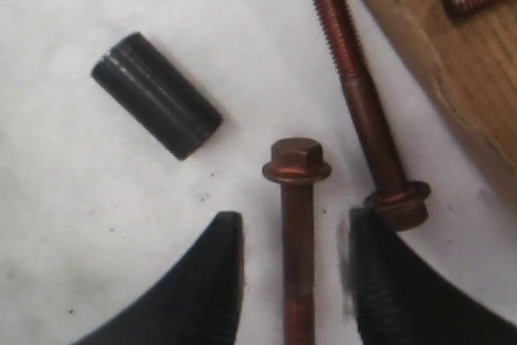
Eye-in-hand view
Moving the cardboard box @ (484,66) away from the photo's centre by pulling: which side is the puller on, right or left?
(a) left (b) right
-> b
Moving a pointer rightward across the image, is the copper bolt @ (296,260) reached after the loose black sleeve @ (158,96)?
(a) yes (b) no
-> a
